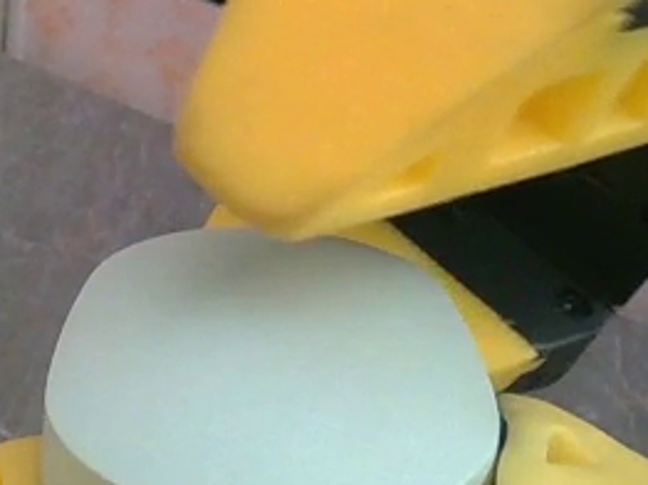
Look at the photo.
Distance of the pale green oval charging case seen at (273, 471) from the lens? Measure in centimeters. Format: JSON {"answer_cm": 7.2}
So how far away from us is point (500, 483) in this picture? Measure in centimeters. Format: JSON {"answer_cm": 7.9}
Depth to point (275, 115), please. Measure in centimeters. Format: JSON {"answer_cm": 8.1}
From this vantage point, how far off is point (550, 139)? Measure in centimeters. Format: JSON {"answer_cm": 9.1}
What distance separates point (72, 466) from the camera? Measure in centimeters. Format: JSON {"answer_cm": 7.3}
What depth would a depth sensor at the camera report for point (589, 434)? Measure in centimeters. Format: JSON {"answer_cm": 8.8}
